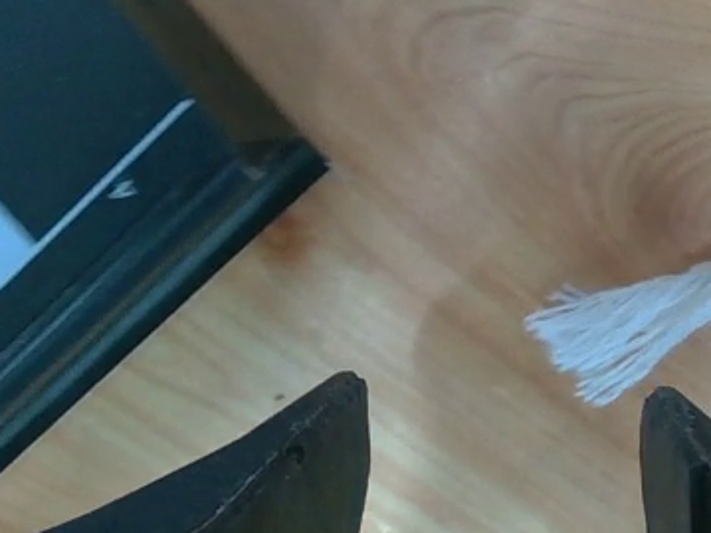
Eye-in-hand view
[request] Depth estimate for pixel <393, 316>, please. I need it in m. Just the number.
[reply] 0.173
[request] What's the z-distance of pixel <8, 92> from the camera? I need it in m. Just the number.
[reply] 0.145
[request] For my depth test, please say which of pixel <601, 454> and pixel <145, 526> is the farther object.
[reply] pixel <601, 454>
